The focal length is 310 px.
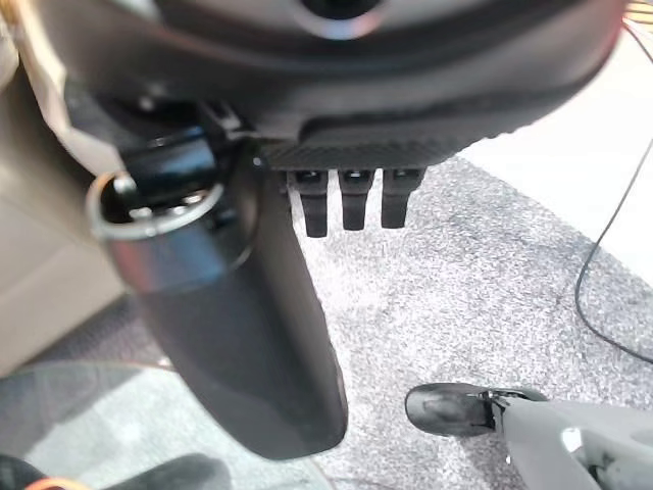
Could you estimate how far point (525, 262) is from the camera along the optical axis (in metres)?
0.49

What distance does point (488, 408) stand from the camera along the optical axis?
389 mm

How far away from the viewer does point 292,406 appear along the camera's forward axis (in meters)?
0.08

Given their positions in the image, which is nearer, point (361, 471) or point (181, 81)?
point (181, 81)

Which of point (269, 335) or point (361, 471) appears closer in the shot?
point (269, 335)

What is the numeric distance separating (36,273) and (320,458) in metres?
0.49

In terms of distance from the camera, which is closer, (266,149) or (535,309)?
(266,149)

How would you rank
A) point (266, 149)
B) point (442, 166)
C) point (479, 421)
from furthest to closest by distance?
point (442, 166) → point (479, 421) → point (266, 149)

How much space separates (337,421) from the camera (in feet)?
0.32

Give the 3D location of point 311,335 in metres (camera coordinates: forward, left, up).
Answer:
(0.085, 0.004, -0.022)

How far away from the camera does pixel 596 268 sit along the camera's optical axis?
46.5 cm

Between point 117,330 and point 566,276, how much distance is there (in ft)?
2.64

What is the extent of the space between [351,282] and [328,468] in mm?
277

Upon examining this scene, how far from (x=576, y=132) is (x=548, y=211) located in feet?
0.62

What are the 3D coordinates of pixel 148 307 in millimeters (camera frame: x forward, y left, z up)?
(63, 36, -11)

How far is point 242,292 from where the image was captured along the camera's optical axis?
6.5 cm

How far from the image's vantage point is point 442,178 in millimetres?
599

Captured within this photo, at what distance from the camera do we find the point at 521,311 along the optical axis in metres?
0.47

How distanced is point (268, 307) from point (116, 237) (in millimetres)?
32

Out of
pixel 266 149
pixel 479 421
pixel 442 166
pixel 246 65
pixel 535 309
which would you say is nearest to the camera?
pixel 246 65

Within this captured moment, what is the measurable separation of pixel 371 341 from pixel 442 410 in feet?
0.44

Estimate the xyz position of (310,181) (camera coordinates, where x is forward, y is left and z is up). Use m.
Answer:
(0.125, 0.006, 0.030)

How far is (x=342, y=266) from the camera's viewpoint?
560 mm
